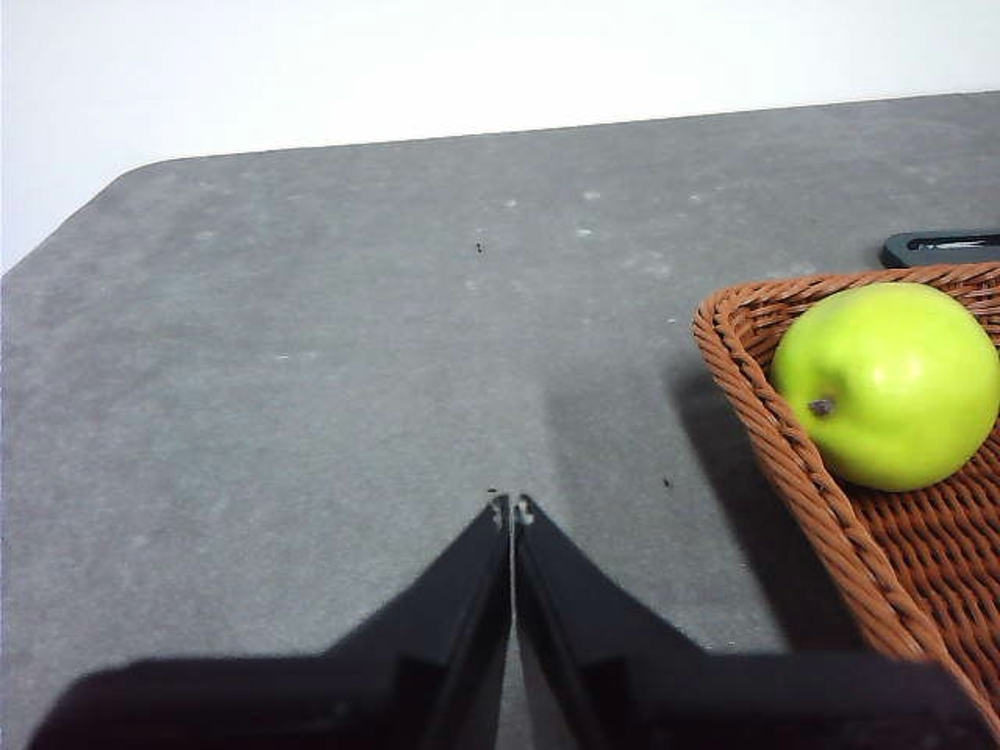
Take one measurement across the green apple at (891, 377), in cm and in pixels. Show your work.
Real span ≈ 7.1 cm
Edge pixels: (832, 296), (959, 469)
Apparent span = √((959 - 832)² + (469 - 296)²) = 215 px
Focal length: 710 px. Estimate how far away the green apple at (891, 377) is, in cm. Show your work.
Distance = focal length × real span / apparent span = 710 × 7.1 / 215 = 23.4 cm
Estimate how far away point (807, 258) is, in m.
0.458
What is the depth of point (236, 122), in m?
0.682
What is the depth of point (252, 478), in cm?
31.4
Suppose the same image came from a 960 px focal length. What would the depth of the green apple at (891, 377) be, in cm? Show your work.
Distance = focal length × real span / apparent span = 960 × 7.1 / 215 = 31.7 cm
